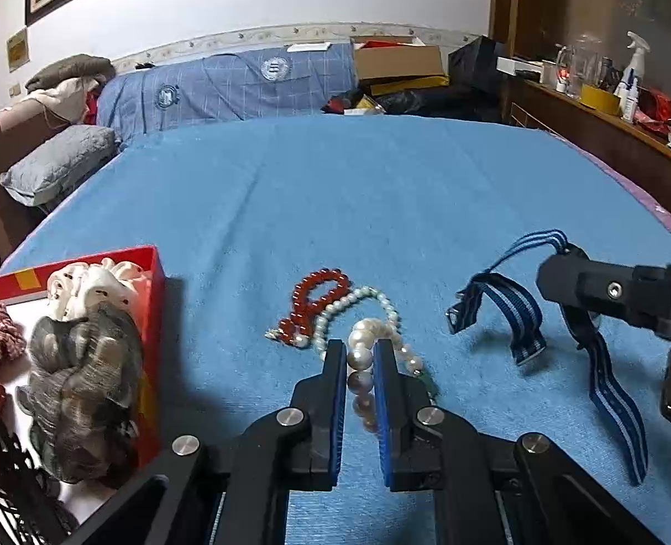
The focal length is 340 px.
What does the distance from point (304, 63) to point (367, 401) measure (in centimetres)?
159.1

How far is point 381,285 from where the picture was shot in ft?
0.774

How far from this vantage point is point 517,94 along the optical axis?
1.005 m

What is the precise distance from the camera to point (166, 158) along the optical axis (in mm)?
443

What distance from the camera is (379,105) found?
43.87 inches

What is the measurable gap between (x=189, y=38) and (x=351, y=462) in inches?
80.74

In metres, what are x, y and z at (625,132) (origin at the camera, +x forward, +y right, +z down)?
(0.475, 0.609, -0.295)

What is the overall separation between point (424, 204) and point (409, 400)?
0.874 feet

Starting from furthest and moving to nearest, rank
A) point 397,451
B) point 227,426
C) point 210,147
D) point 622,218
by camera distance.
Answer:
point 210,147, point 622,218, point 227,426, point 397,451

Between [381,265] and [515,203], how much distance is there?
0.189 m

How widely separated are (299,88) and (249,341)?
146.0 centimetres

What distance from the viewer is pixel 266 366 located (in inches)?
7.32

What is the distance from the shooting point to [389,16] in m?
1.363

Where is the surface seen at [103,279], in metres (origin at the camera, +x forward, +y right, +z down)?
(0.163, -0.134, 0.005)

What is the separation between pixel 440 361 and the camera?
18.5 centimetres

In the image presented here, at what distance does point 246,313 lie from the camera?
217mm

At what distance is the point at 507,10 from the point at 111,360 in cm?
171.8

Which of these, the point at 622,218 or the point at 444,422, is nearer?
the point at 444,422

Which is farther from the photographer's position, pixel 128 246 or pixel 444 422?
pixel 128 246

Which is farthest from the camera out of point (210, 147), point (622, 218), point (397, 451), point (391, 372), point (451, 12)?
point (451, 12)

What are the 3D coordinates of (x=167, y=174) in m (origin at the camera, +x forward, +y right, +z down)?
(0.399, -0.226, -0.127)

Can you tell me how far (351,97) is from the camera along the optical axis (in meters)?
1.239

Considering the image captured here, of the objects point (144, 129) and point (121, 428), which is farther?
point (144, 129)
